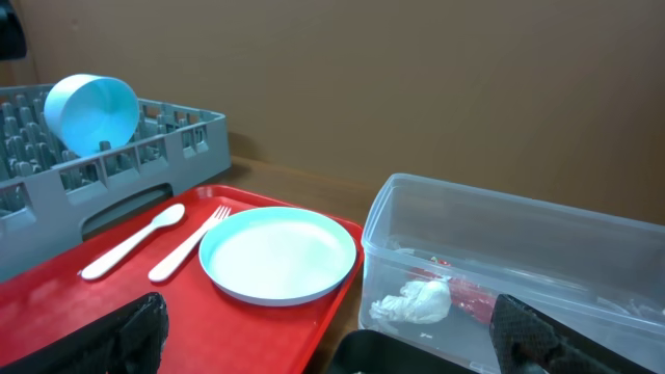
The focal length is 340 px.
what's the in-plane offset to the red serving tray at x=232, y=337 from the tool tip's line
(Unit: cm) A rough figure will do. 9 cm to the left; 18 cm down.
Which way should I jog the tool to line it up with the plate at x=277, y=250, left or right? Left.
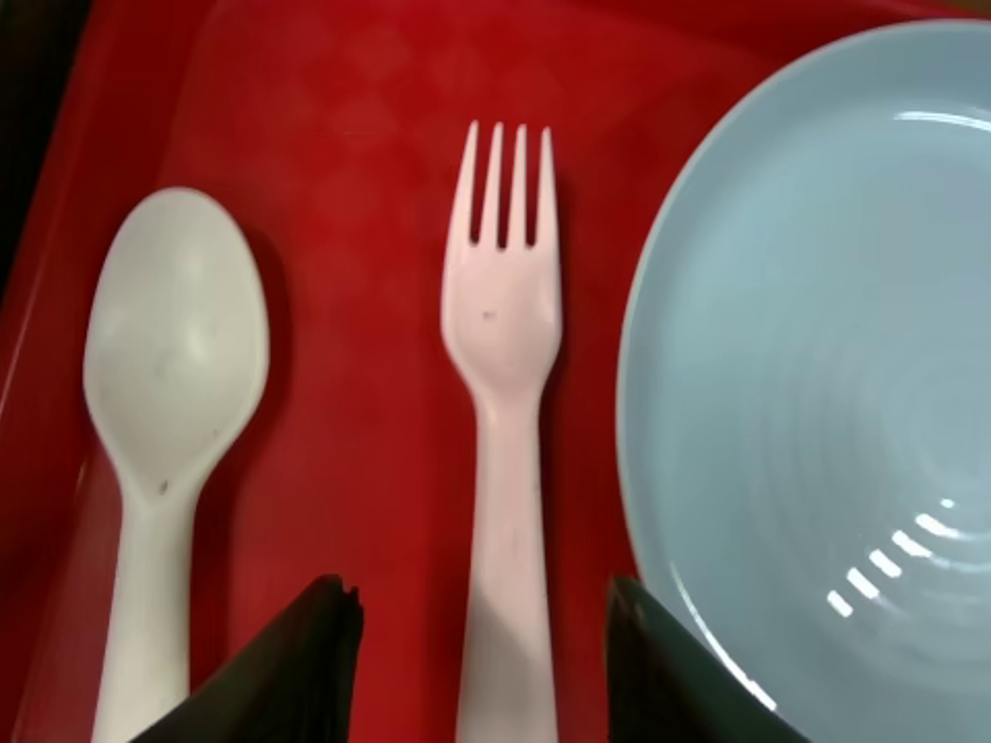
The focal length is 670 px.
what's the in-plane offset to the red serving tray at x=290, y=104 from the tool tip's line
(Unit: cm) A rough figure will do. 4 cm to the left; 6 cm up.
Which way should I jog the tool to line it up with the plate at x=882, y=347, left or right? Right.
